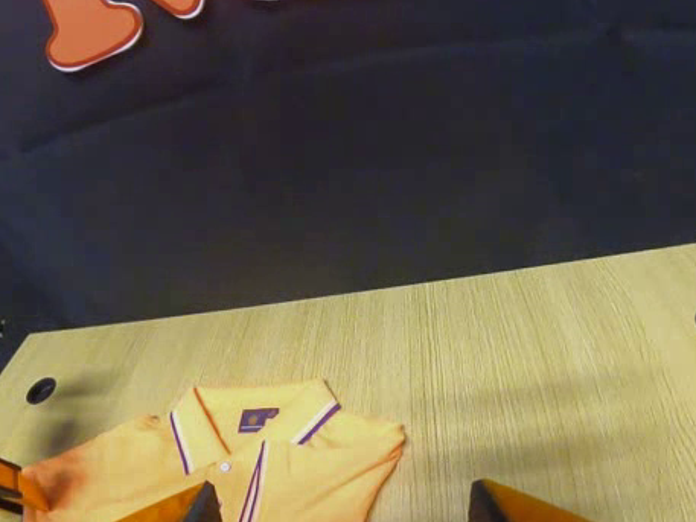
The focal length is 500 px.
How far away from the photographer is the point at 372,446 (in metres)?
0.38

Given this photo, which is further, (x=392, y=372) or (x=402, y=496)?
(x=392, y=372)

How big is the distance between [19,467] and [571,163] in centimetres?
62.3

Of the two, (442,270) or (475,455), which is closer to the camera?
(475,455)

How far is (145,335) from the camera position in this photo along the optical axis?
60.9 centimetres

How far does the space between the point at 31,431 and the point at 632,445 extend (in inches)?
25.74

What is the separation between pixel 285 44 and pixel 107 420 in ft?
1.57

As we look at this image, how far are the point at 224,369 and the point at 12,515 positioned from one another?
1.062ft

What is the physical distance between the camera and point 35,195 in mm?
510

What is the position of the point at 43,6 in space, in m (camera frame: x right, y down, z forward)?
(-0.286, -0.284, 0.337)

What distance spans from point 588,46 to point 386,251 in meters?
0.32

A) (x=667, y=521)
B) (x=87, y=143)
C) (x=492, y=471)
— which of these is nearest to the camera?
(x=667, y=521)

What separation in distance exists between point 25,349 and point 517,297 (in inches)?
28.78

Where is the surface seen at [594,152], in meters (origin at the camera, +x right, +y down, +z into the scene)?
(0.233, -0.119, 0.411)

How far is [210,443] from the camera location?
413mm

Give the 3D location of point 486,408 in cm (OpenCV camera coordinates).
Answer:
(12.2, 14.5, 39.6)

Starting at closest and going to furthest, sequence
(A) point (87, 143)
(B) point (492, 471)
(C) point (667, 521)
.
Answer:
(C) point (667, 521)
(B) point (492, 471)
(A) point (87, 143)

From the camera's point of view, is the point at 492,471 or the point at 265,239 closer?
the point at 492,471

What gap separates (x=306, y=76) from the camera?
0.39m

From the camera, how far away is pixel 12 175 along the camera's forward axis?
1.603 feet

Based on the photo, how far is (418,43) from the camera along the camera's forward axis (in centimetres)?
35.9

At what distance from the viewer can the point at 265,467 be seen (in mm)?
379

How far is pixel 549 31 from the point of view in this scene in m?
0.33
